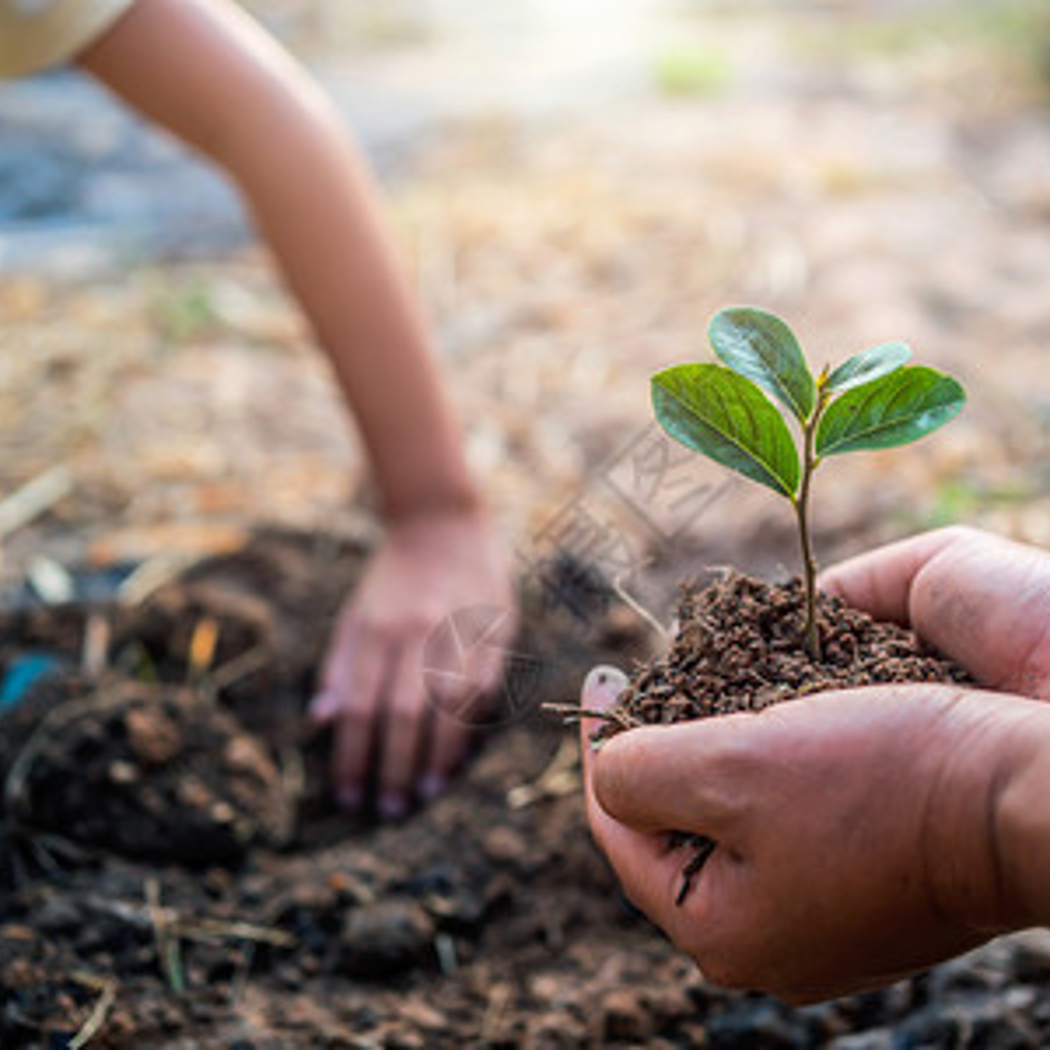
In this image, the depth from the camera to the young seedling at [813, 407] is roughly 0.522 m.
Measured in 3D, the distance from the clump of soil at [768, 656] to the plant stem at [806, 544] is 0.042 m.
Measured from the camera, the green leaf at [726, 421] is 0.510 m away.
